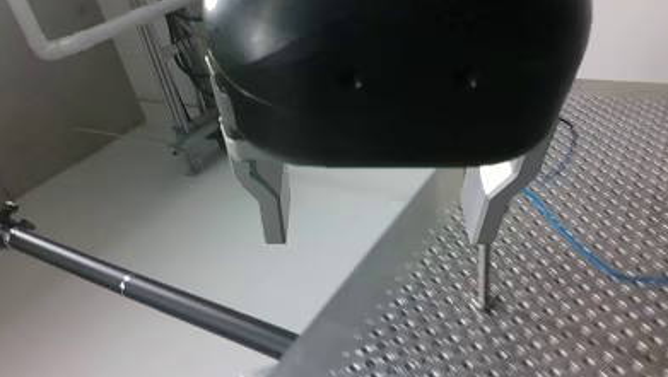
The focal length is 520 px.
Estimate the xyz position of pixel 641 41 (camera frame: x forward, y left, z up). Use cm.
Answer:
(77.0, -45.4, 21.7)

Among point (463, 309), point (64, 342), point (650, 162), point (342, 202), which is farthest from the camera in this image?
point (342, 202)

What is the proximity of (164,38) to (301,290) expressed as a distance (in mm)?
1186

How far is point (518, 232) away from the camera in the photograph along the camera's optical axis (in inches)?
20.84

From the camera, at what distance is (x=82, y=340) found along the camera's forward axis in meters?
1.531

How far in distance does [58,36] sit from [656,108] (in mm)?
2501

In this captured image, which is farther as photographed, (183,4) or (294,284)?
(183,4)

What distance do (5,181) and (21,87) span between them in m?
0.417

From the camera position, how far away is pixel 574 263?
1.583 feet

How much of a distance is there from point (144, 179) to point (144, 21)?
733mm

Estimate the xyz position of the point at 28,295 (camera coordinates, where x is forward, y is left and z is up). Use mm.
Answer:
(1753, 1029, -363)

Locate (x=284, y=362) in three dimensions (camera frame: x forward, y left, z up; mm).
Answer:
(434, 42, -147)

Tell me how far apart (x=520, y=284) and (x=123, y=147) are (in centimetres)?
242.2

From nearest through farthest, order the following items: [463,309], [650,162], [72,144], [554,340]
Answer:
[554,340] → [463,309] → [650,162] → [72,144]

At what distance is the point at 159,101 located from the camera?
262.7 cm

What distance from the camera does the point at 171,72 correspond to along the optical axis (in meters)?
2.103

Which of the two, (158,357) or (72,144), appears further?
(72,144)

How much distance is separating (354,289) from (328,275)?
1058mm

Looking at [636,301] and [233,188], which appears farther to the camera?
[233,188]

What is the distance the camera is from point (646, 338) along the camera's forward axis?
40.0cm

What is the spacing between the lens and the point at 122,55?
2.581 m

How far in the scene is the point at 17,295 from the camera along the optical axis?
5.787 feet

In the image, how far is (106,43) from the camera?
2.540 meters
